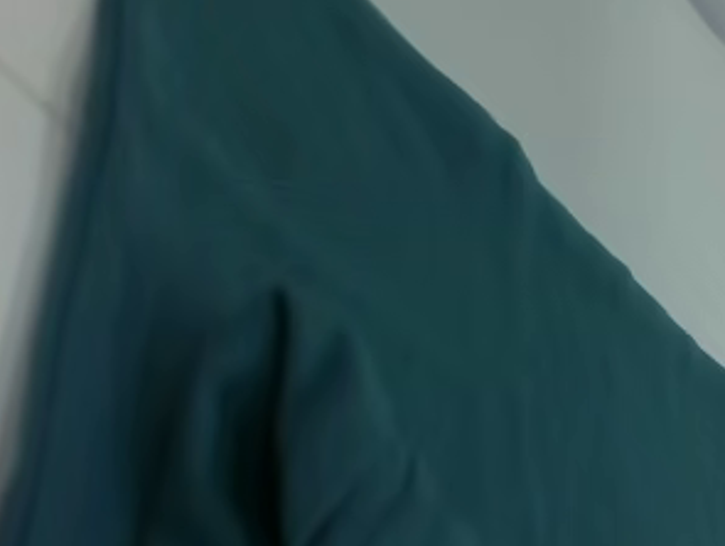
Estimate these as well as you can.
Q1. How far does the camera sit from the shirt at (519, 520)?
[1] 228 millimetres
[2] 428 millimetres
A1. 2

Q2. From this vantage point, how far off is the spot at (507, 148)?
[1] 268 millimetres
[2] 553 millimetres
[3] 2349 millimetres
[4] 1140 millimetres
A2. 2

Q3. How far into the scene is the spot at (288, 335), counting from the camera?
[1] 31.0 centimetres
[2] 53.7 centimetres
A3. 1

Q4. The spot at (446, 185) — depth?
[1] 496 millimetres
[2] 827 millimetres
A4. 1

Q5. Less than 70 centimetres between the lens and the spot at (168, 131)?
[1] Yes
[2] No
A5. 1

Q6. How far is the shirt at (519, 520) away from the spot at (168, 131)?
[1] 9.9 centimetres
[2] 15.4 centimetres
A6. 2

